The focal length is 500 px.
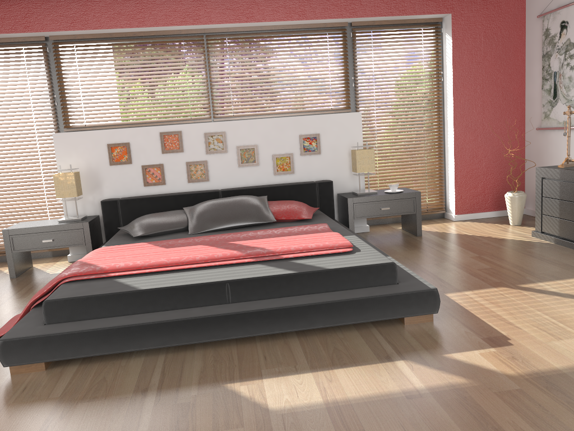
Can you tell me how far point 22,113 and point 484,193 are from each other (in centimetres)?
472

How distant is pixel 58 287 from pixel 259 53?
124 inches

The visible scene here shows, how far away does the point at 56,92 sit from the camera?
4.76 metres

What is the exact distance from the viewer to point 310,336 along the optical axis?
2572mm

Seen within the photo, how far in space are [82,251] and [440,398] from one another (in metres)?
3.79

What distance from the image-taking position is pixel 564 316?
258cm

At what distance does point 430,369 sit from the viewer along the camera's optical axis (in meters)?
2.13

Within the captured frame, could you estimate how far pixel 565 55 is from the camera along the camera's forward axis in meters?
4.52

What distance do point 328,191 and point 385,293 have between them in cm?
227

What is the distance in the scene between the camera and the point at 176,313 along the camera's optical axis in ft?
8.22

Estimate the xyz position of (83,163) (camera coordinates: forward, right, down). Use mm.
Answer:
(4590, -1882, -479)

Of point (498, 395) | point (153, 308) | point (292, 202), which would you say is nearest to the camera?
point (498, 395)

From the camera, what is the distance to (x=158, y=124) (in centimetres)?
488

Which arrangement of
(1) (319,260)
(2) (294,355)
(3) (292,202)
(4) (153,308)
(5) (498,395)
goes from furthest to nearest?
(3) (292,202) → (1) (319,260) → (4) (153,308) → (2) (294,355) → (5) (498,395)

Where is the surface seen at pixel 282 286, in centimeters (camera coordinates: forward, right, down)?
(264, -2, 38)

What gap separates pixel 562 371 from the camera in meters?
2.04

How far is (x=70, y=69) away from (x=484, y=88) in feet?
13.5

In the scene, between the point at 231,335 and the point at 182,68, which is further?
the point at 182,68

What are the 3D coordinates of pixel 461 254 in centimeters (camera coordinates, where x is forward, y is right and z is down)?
(394, 138, 31)

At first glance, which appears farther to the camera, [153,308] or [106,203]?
[106,203]

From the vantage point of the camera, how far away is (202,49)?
4907 millimetres

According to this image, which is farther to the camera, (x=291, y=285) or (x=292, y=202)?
(x=292, y=202)

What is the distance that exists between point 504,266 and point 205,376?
234cm
